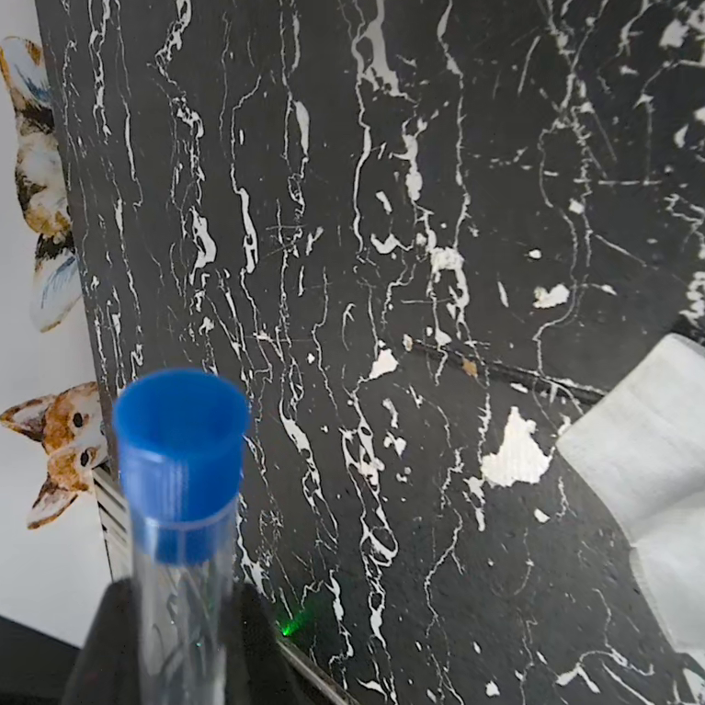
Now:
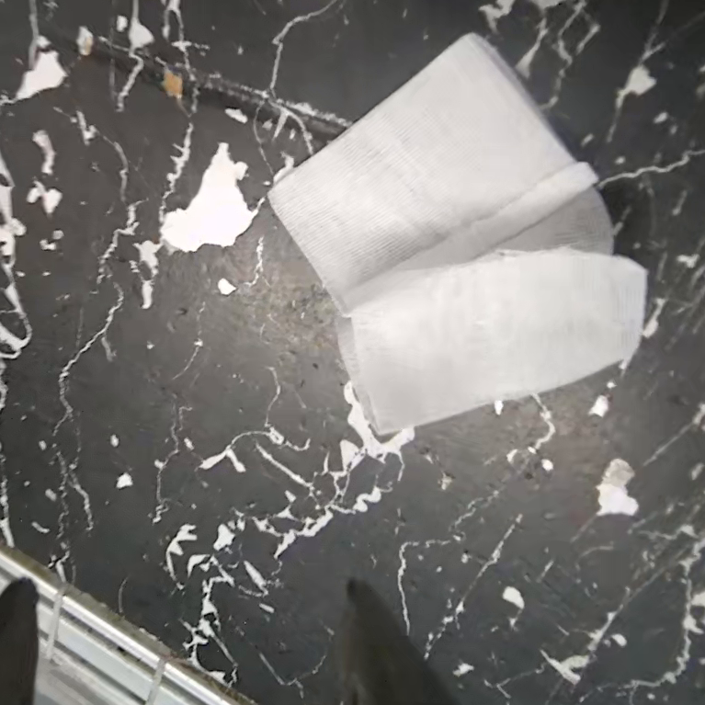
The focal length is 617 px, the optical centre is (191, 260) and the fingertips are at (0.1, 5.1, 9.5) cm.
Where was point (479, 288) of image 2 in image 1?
out of view
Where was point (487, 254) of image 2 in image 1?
out of view
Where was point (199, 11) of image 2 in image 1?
[478, 322]
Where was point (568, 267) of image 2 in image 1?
out of view
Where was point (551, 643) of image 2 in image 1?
out of view
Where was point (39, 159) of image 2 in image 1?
[388, 417]
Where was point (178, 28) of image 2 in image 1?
[467, 333]
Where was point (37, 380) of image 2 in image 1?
[407, 586]
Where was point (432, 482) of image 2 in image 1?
out of view
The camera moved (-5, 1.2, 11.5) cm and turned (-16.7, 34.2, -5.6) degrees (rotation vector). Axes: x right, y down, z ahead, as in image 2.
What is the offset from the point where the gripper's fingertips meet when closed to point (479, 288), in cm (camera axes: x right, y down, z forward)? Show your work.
In image 1: out of view, so can't triangulate
Estimated depth ≈ 16.0 cm
Right of the camera = (x − centre x) × depth ÷ focal length = (479 − 191) × 16.0 ÷ 617 = 7.5 cm
Down from the camera = (y − centre y) × depth ÷ focal length = (288 − 260) × 16.0 ÷ 617 = 0.7 cm
From the fingertips = (right, down, depth) − fingertips = (7.5, 0.7, 16.0) − (0.1, 5.1, 9.5) = (7.4, -4.4, 6.5) cm
Between the fingers? no
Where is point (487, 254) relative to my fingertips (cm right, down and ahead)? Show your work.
In image 1: out of view, so can't triangulate
Estimated depth ≈ 15.9 cm
Right of the camera = (x − centre x) × depth ÷ focal length = (487 − 191) × 15.9 ÷ 617 = 7.6 cm
Down from the camera = (y − centre y) × depth ÷ focal length = (254 − 260) × 15.9 ÷ 617 = -0.2 cm
From the fingertips = (right, down, depth) − fingertips = (7.6, -0.2, 15.9) − (0.1, 5.1, 9.5) = (7.5, -5.3, 6.4) cm
Between the fingers? no
